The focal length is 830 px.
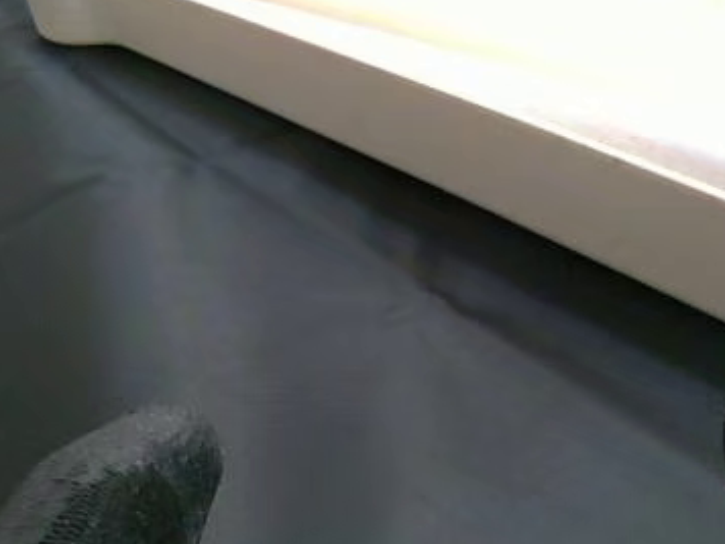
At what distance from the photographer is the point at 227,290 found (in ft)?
0.827

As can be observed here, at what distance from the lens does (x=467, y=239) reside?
269mm

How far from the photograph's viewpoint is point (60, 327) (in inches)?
9.47

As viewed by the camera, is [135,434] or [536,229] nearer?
[135,434]

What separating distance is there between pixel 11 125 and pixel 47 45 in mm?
80

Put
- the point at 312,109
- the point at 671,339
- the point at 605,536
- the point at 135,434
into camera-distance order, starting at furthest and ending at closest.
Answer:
the point at 312,109
the point at 671,339
the point at 605,536
the point at 135,434

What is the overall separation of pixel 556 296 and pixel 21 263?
0.165m

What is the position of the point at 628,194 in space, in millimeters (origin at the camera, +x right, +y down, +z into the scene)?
(76, -22, 233)

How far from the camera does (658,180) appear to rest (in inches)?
8.75

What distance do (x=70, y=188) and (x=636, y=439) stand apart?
0.688 ft

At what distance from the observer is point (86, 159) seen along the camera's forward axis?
1.037ft

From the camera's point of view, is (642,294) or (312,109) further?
(312,109)

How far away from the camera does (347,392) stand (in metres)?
0.215

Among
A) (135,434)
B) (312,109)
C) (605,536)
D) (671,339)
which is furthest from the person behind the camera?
(312,109)

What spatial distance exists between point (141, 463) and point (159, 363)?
0.149 meters

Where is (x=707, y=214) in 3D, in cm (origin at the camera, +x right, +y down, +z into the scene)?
(9.2, -1.5, 21.7)

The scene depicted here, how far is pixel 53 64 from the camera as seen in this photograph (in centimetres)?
38.7

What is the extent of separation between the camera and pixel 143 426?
0.090 metres

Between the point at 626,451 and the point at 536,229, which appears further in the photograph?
the point at 536,229

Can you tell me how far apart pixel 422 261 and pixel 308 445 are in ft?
0.267

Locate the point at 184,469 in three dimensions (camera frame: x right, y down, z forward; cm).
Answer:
(-1.9, 2.2, 9.1)

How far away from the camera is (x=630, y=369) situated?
0.713 ft

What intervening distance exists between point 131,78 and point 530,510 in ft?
0.893
